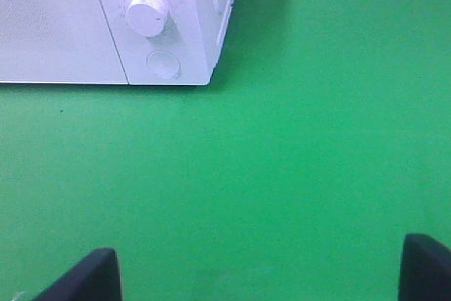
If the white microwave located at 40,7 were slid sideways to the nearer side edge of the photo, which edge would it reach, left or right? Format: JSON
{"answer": "left"}

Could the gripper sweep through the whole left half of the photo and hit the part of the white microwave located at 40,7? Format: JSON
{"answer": "yes"}

